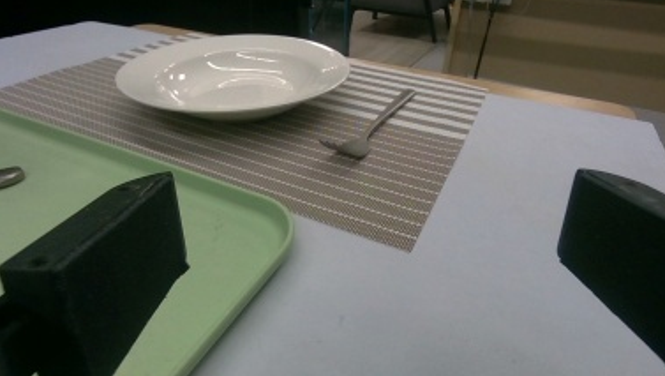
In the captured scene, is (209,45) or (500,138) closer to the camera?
(500,138)

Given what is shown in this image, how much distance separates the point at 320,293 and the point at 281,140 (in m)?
0.164

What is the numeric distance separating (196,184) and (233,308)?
0.360 ft

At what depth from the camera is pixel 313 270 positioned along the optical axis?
208mm

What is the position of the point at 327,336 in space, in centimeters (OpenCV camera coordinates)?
(-0.2, 6.8, 17.6)

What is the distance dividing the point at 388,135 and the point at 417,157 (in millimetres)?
43

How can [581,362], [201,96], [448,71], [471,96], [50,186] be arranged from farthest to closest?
1. [448,71]
2. [471,96]
3. [201,96]
4. [50,186]
5. [581,362]

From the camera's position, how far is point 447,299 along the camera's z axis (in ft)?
0.631

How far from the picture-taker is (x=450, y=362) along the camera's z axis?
0.164 meters

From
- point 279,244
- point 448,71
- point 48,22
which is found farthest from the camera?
point 448,71

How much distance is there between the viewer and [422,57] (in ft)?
9.382

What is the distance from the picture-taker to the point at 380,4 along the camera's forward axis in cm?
301.9

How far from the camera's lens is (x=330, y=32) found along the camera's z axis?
6.547 ft

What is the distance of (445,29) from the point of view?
3.445 m

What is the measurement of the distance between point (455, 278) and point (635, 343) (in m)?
0.084

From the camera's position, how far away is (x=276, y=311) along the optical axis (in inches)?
7.34

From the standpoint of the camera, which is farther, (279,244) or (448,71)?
(448,71)

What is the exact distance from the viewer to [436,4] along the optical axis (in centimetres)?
317.4

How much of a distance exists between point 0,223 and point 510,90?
0.510 m

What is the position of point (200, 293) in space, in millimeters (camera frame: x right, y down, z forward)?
(-65, 52, 189)

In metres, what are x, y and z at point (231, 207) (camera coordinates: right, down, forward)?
(-0.063, 0.012, 0.243)

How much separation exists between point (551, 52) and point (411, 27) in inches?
98.89

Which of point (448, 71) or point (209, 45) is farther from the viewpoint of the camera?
point (448, 71)
